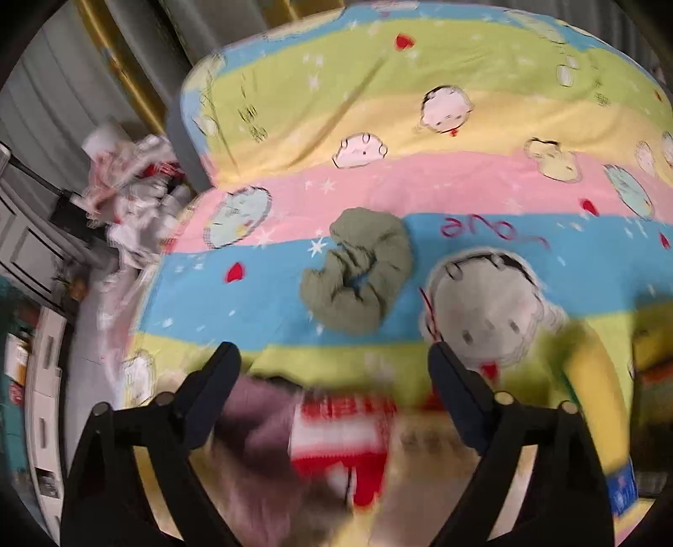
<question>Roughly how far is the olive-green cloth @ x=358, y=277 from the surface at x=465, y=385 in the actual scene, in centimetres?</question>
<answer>Approximately 13 centimetres</answer>
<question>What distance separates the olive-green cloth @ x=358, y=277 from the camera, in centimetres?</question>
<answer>Approximately 20 centimetres</answer>
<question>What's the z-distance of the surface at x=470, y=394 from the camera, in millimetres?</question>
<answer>Approximately 71 millimetres</answer>
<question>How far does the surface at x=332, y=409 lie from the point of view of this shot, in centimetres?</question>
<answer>Approximately 15 centimetres</answer>
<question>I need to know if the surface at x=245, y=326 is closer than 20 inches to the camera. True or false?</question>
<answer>True</answer>
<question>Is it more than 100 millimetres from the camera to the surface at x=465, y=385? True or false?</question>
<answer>False</answer>
